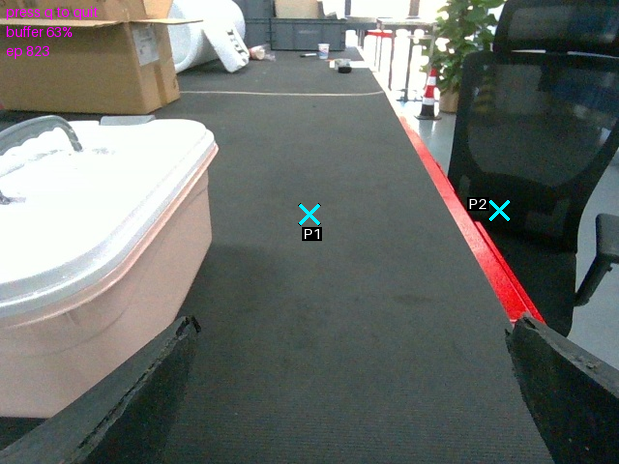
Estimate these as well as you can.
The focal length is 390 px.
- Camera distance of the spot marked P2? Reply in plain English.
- Estimated at 1.288 m.
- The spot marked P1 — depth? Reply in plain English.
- It's roughly 0.620 m from the lens.
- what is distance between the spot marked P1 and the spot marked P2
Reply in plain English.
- 0.913 m or so.
